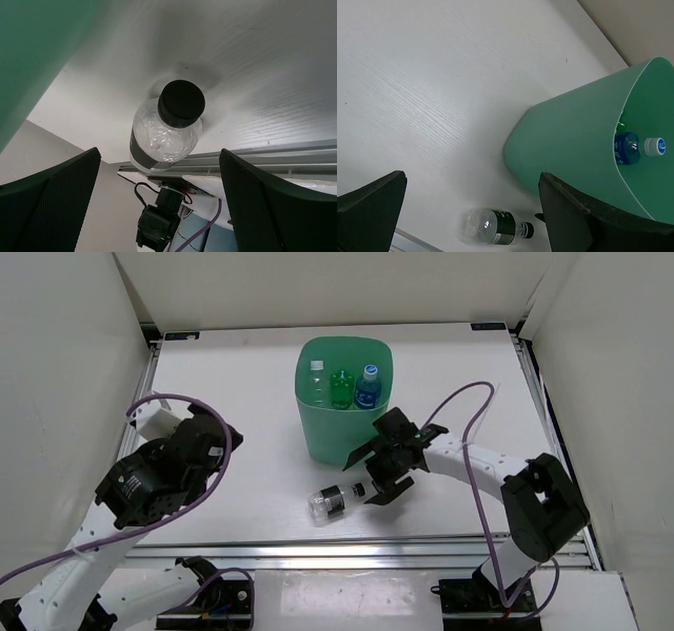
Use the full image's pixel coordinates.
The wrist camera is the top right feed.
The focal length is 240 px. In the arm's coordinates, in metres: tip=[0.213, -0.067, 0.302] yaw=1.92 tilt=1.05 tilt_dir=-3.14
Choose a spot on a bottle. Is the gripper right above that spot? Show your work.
Bottle: pixel (496, 225)
Going straight down, the gripper lands at: (390, 169)
Gap right in the image ~ 0.170 m
Gap up in the image ~ -0.098 m
Image right, in the arm's axes = (cos(yaw), sin(yaw)) = (cos(1.92), sin(1.92)) = (-0.342, 0.940)
Image up, in the arm's axes = (-sin(yaw), cos(yaw)) = (-0.940, -0.342)
Move = gap right * image right + gap up * image up = 0.170 * (-0.342, 0.940) + (-0.098) * (-0.940, -0.342) = (0.034, 0.193) m
Goal = tip + move = (0.213, -0.067) + (0.034, 0.193) = (0.247, 0.126) m
Distance to move = sqrt(0.034**2 + 0.193**2) = 0.196 m
Lined up (within 0.02 m)? 0.196 >= 0.02, so no
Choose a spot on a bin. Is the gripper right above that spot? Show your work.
Bin: pixel (576, 141)
Going straight down, the gripper lands at: (390, 169)
Gap right in the image ~ 0.198 m
Gap up in the image ~ 0.039 m
Image right, in the arm's axes = (cos(yaw), sin(yaw)) = (cos(1.92), sin(1.92)) = (-0.342, 0.940)
Image up, in the arm's axes = (-sin(yaw), cos(yaw)) = (-0.940, -0.342)
Move = gap right * image right + gap up * image up = 0.198 * (-0.342, 0.940) + 0.039 * (-0.940, -0.342) = (-0.104, 0.173) m
Goal = tip + move = (0.213, -0.067) + (-0.104, 0.173) = (0.109, 0.106) m
Distance to move = sqrt((-0.104)**2 + 0.173**2) = 0.202 m
Lined up (within 0.02 m)? 0.202 >= 0.02, so no
